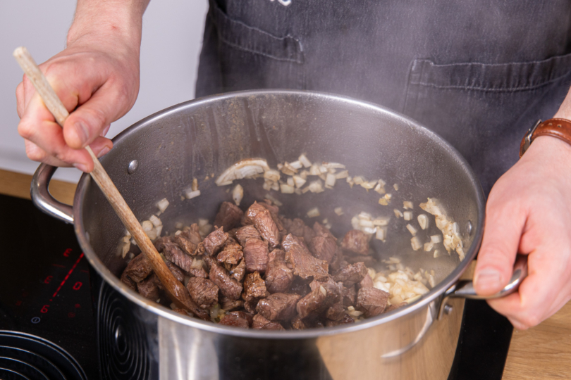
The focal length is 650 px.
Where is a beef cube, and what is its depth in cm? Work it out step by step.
Location: (278, 306)
Edges: (257, 310), (297, 302)
Size in pixels = √((297 − 257)² + (310 − 302)²) = 41 px
True size ≈ 3.3 cm
Distance = focal length × true size / size in pixels = 650 × 3.3 / 41 = 52.3 cm
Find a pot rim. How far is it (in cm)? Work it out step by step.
Location: (282, 334)
Edges: (79, 236), (482, 224)
Size in pixels = √((482 − 79)² + (236 − 224)²) = 403 px
True size ≈ 25.1 cm
Distance = focal length × true size / size in pixels = 650 × 25.1 / 403 = 40.5 cm
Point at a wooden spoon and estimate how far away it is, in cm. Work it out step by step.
Location: (111, 190)
Edges: (17, 48), (204, 319)
Size in pixels = √((204 − 17)² + (319 − 48)²) = 329 px
True size ≈ 24.0 cm
Distance = focal length × true size / size in pixels = 650 × 24.0 / 329 = 47.4 cm
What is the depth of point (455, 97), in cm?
63.3
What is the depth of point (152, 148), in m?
0.551
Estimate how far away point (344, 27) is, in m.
0.618
